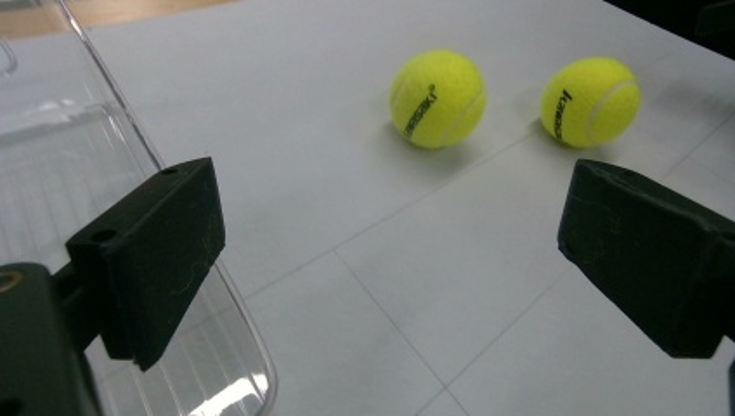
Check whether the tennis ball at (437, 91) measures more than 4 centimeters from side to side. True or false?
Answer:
True.
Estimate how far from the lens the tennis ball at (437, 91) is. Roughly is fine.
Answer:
About 0.23 meters.
